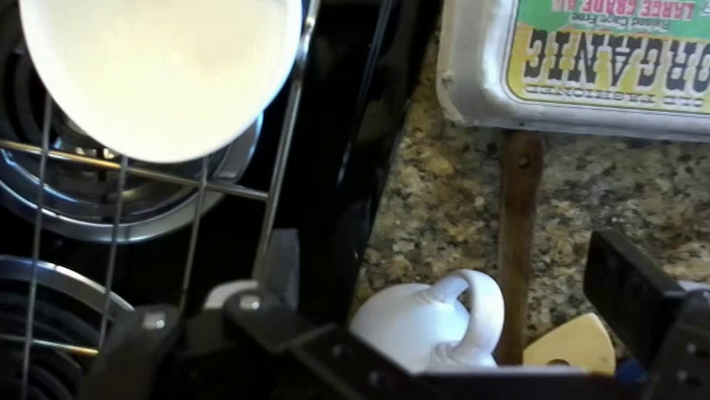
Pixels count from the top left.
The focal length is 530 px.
What's the depth of the granite counter at 429,210 in this frame? I need it in m. A rough figure will do. Reply in plain English.
In camera coordinates, the granite counter at 429,210 has a depth of 0.34m.

In three-dimensional space, how far apart are point 188,224 and the granite counter at 429,210? I need it in m. A rough figure will do. Reply in plain English.
The direct distance between point 188,224 and the granite counter at 429,210 works out to 0.15m.

How far is point 375,104 away from point 414,140? I need it in m. A rough figure will do. Reply in plain English.
Between point 375,104 and point 414,140, the distance is 0.03m.

How far off is point 379,118 from whoever took this picture? I need it in m. A rough figure will do. Reply in plain English.
In this image, the depth of point 379,118 is roughly 0.31m.

Point 129,282 — depth? I need it in m. A rough figure will do. Reply in plain English.
Point 129,282 lies at roughly 0.33m from the camera.

What's the camera depth reading for point 414,140? I need it in m. A rough figure will do. Reply in plain English.
The distance between the lens and point 414,140 is 0.32m.

From this vantage point, how far off is point 375,104? I need it in m. A rough figure will do. Reply in plain English.
From the viewpoint of this photo, point 375,104 is 0.31m away.

Work out how far point 510,142 is from the camera's viewpoint. I need it in m. A rough figure will do. Reply in plain English.
The photo places point 510,142 at a depth of 0.31m.

